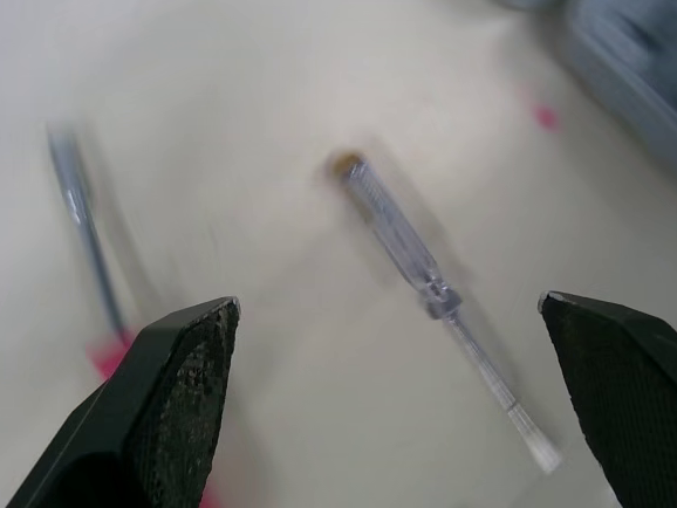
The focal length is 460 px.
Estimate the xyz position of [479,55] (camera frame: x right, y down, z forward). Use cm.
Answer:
(5.4, -7.5, 17.3)

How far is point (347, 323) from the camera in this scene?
16.0 cm

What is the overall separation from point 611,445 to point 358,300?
97 millimetres

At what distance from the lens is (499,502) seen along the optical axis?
0.149 metres

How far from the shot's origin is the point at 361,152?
0.560ft

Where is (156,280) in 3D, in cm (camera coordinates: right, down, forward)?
(-6.5, 1.0, 16.4)

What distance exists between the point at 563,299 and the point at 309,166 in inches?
4.13

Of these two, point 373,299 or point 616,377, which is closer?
point 616,377

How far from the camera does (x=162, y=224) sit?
0.168m

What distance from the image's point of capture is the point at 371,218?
0.546 feet

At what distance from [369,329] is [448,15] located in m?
0.124

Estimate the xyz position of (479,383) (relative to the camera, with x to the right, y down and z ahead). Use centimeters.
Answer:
(4.9, 4.5, 15.5)

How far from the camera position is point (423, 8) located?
17.8 centimetres

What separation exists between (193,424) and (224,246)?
0.098 m

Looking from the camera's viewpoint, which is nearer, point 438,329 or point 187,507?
point 187,507

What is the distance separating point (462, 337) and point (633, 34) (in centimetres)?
12.3

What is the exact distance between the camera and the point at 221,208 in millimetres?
169

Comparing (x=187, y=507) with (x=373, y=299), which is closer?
(x=187, y=507)

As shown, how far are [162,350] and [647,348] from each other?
0.076 meters

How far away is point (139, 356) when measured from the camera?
0.071 m

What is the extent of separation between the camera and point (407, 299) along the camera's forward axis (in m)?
0.161
